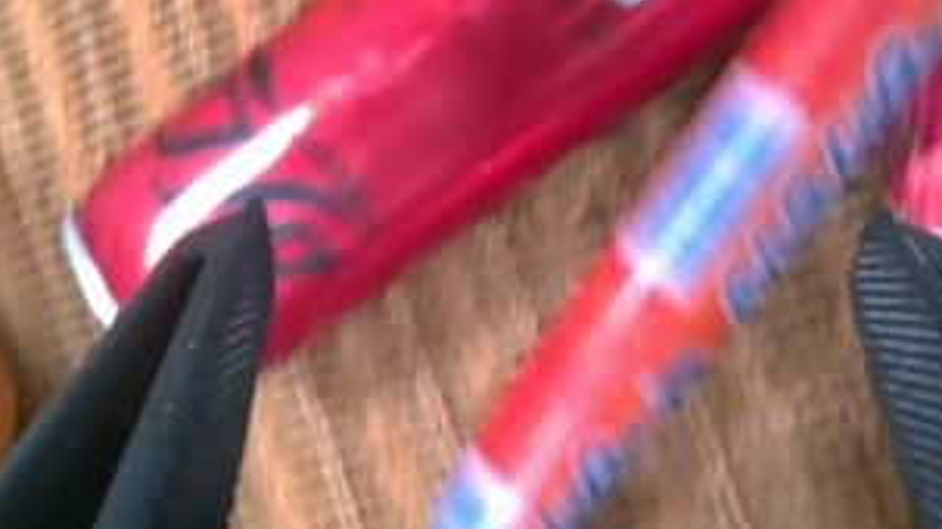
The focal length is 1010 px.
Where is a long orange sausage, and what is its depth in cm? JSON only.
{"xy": [847, 48], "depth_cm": 17.9}
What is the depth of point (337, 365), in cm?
25.2
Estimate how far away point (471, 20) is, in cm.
18.7
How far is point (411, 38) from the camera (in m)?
0.189
